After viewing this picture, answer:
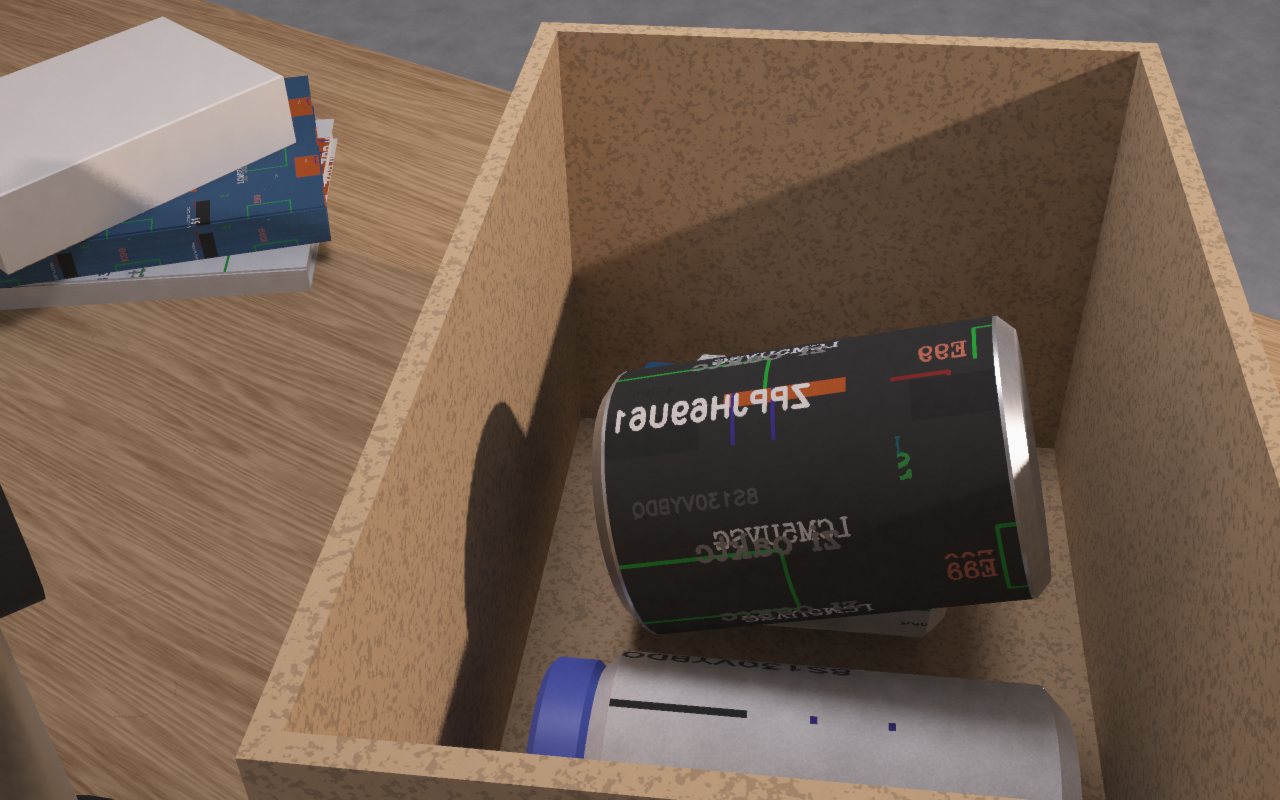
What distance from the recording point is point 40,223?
2.025ft

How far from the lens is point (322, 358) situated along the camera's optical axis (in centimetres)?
61.8

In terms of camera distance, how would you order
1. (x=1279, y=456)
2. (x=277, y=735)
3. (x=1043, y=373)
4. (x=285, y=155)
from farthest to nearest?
(x=285, y=155) → (x=1043, y=373) → (x=1279, y=456) → (x=277, y=735)

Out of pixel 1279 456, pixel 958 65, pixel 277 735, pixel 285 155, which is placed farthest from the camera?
pixel 285 155

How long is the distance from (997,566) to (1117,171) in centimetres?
18.6

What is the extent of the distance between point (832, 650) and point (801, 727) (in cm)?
12.4

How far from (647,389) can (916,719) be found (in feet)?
0.358

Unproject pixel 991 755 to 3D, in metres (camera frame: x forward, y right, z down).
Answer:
(0.353, 0.087, 0.088)

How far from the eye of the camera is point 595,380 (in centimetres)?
56.6

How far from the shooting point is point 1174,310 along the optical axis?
390 mm

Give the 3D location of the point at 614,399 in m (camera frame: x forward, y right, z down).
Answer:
(0.380, -0.007, 0.000)

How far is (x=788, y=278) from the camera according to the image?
524 mm

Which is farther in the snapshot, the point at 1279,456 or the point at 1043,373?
the point at 1043,373

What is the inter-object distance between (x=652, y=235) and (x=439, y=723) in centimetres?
21.5

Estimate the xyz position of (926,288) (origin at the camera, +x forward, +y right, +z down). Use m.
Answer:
(0.519, 0.104, -0.040)

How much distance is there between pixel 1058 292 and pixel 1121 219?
0.177 feet

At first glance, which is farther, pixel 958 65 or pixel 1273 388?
pixel 958 65

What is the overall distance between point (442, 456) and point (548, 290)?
0.468 feet

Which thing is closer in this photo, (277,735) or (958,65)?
(277,735)

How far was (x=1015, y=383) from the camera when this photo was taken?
34.5 centimetres

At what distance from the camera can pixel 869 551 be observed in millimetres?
352

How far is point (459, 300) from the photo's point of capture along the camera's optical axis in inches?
14.28

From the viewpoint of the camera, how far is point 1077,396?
51.8 centimetres
